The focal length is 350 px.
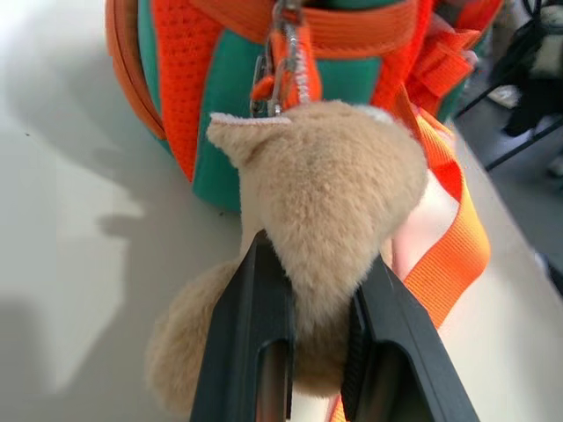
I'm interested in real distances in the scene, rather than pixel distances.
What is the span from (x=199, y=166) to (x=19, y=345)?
0.080 meters

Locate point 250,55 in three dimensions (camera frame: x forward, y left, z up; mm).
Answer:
(101, 9, 46)

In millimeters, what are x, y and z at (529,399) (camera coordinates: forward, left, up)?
(140, -102, -77)

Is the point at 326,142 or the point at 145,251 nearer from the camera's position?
the point at 326,142

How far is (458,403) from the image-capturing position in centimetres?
5.6

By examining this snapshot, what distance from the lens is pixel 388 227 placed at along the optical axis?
0.228 ft

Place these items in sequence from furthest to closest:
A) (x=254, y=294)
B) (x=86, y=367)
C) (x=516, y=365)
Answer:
(x=516, y=365) → (x=86, y=367) → (x=254, y=294)

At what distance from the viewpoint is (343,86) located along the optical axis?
0.351ft

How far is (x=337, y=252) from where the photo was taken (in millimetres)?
64

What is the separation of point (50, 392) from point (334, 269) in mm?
95

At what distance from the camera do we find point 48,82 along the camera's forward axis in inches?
7.27

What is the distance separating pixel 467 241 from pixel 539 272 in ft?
0.257

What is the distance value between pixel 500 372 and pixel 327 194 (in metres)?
0.137

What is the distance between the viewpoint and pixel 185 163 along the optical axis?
0.429 feet

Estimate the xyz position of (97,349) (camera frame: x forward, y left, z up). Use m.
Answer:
(0.109, 0.059, -0.044)

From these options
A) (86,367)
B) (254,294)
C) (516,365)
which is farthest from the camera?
(516,365)

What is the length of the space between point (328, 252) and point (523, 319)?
0.158 meters

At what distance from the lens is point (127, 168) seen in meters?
0.159

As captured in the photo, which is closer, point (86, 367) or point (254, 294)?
point (254, 294)

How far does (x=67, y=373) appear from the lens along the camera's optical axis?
4.06 inches

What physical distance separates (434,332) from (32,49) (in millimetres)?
249

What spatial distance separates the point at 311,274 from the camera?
6.4 centimetres

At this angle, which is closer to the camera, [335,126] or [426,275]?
[335,126]
